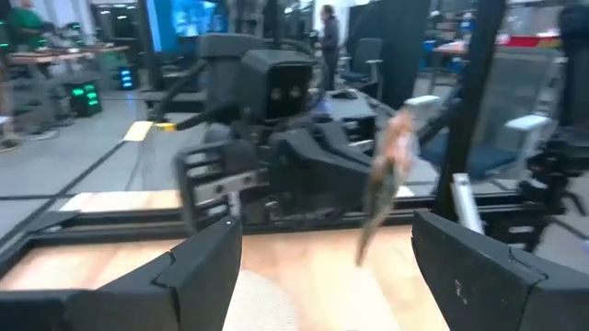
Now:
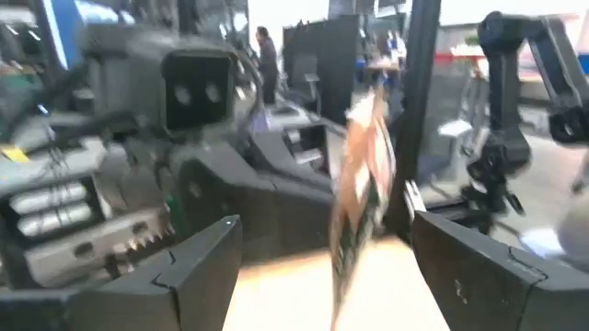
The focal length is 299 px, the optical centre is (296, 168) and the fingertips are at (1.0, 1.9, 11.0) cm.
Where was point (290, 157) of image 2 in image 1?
[347, 142]
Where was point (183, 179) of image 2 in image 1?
[277, 152]
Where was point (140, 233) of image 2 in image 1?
[247, 183]
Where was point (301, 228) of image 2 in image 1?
[351, 192]
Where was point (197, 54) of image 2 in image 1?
[288, 64]
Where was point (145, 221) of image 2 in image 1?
[249, 176]
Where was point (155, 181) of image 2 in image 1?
[255, 151]
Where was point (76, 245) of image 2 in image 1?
[215, 185]
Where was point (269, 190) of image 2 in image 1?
[332, 163]
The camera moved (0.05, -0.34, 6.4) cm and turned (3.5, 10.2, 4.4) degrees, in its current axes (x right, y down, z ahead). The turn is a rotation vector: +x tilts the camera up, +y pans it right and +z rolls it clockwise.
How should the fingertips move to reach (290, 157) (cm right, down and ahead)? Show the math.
Same point in image 1: (347, 142)
Lens distortion: small
Without the rotation = (347, 142) rotated by (-3.5, -10.2, -4.4) degrees = (292, 159)
Disparity in x = 292 - 290 = 2 px, too small to triangulate
Estimated depth ~ 15.7 cm
Right of the camera = (x - centre x) * depth / focal length = (290 - 296) * 15.7 / 299 = -0.3 cm
Down from the camera = (y - centre y) * depth / focal length = (157 - 168) * 15.7 / 299 = -0.6 cm
Offset = (right, down, depth) - fingertips = (-0.3, -0.6, 15.7) - (1.0, 1.9, 11.0) = (-1.3, -2.5, 4.7) cm
Between the fingers? no
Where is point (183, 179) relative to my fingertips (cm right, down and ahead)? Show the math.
Same point in image 1: (277, 152)
Lens distortion: small
Without the rotation = (277, 152) rotated by (-3.5, -10.2, -4.4) degrees = (222, 174)
Disparity in x = 222 - 183 = 39 px
Pixels from centre = 222 - 296 = -74 px
Depth = (focal length * move right - pixels from centre * move ahead) / disparity = (299 * 0.05 - (-74) * 6.4) / 39 = (14.95 - (-473.6)) / 39 = 488.55 / 39 = 12.5 cm
Right of the camera = (x - centre x) * depth / focal length = (183 - 296) * 12.5 / 299 = -4.7 cm
Down from the camera = (y - centre y) * depth / focal length = (179 - 168) * 12.5 / 299 = 0.5 cm
Offset = (right, down, depth) - fingertips = (-4.7, 0.5, 12.5) - (1.0, 1.9, 11.0) = (-5.7, -1.4, 1.5) cm
Between the fingers? no
